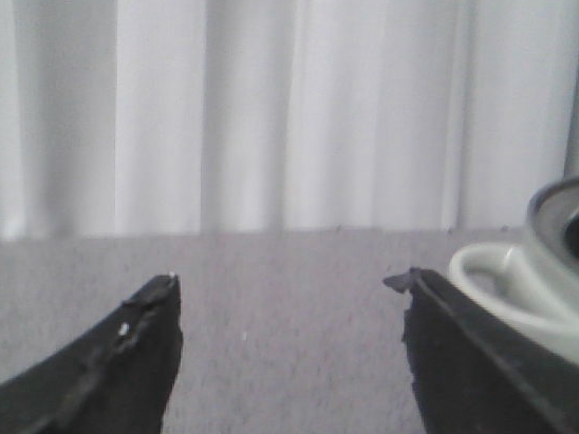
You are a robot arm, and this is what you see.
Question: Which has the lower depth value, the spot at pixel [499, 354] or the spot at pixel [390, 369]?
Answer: the spot at pixel [499, 354]

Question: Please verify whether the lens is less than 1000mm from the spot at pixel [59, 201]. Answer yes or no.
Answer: yes

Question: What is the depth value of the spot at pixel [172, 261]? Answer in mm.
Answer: 522mm

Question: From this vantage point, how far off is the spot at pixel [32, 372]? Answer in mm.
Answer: 75mm

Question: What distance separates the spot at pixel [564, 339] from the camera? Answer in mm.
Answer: 178mm

